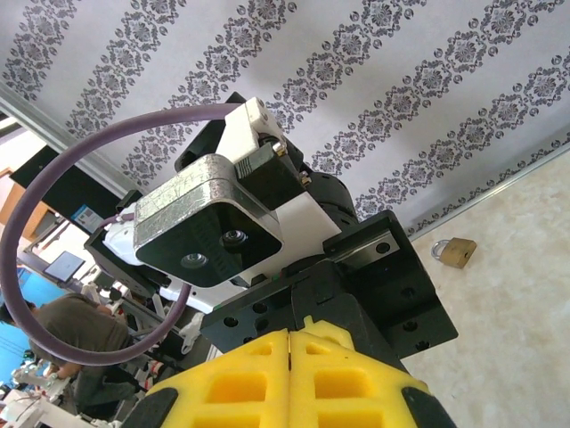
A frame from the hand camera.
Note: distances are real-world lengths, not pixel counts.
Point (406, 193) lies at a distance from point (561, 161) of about 255 mm.
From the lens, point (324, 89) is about 616 mm away.
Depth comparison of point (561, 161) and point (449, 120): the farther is point (449, 120).
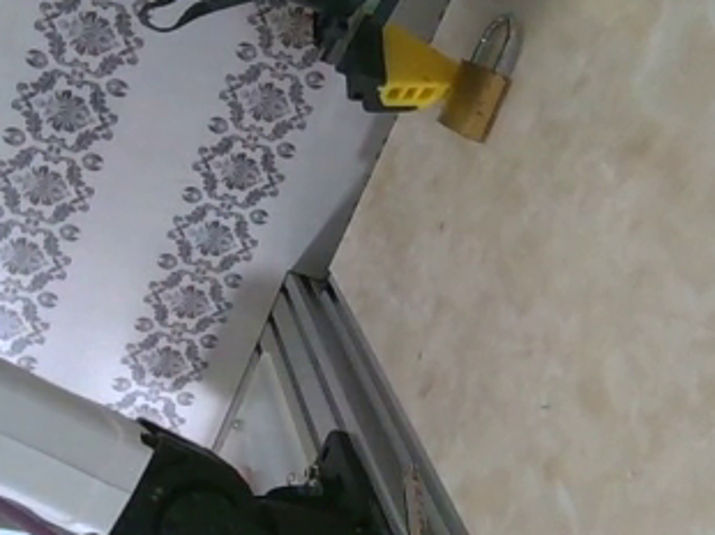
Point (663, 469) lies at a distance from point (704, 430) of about 24 mm.
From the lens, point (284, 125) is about 725 mm away.
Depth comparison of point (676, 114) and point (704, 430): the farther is point (676, 114).
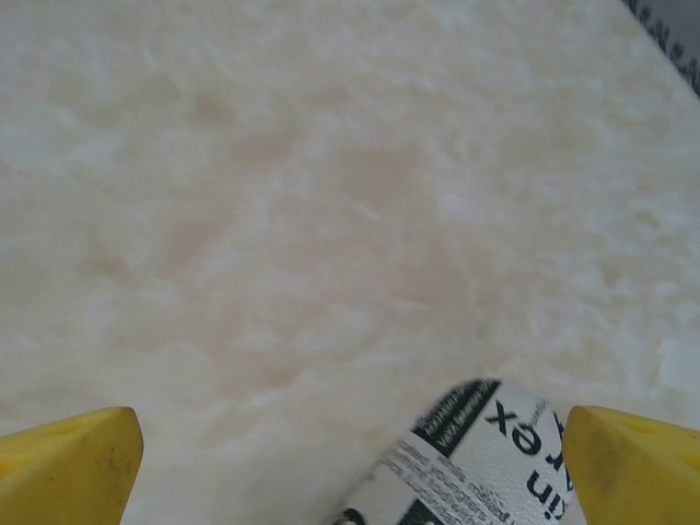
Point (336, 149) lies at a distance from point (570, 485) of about 217 mm.
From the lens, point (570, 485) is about 156 mm away.
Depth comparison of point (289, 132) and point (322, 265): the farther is point (289, 132).
